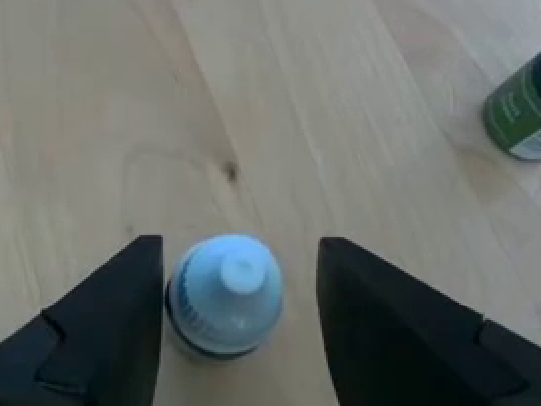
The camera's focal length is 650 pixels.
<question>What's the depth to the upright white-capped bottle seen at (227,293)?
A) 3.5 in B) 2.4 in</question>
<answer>A) 3.5 in</answer>
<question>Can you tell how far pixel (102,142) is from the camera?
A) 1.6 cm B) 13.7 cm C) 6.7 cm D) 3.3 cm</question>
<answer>B) 13.7 cm</answer>
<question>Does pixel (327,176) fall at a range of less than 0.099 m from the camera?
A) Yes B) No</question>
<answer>B) No</answer>
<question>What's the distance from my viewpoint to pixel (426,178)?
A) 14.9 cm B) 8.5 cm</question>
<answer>A) 14.9 cm</answer>
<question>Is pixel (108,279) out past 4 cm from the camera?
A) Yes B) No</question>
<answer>A) Yes</answer>
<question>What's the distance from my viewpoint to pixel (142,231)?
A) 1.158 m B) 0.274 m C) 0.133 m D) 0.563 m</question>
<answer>C) 0.133 m</answer>
